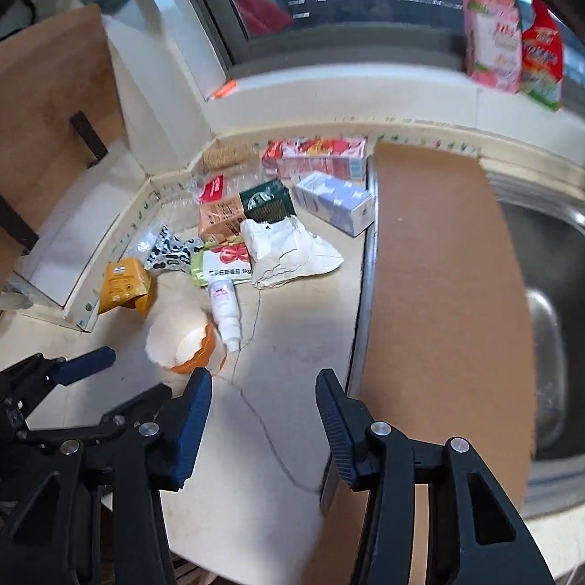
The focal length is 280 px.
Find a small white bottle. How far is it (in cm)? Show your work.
Position in the image: (225, 306)
Endpoints: (219, 280), (235, 351)
Size in pixels = √((235 − 219)² + (351 − 280)²) = 73 px
Physical size ≈ 6.7 cm
Distance = focal length × physical size ÷ size in pixels = 280 × 6.7 ÷ 73 = 25.7 cm
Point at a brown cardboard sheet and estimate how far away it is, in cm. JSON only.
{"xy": [438, 269], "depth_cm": 21.7}
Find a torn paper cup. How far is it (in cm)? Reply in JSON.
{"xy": [182, 341], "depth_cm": 24.5}
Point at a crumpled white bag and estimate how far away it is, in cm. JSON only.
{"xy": [286, 251], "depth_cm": 23.7}
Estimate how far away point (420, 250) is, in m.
0.23
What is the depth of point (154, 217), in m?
0.41
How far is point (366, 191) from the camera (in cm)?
24.4
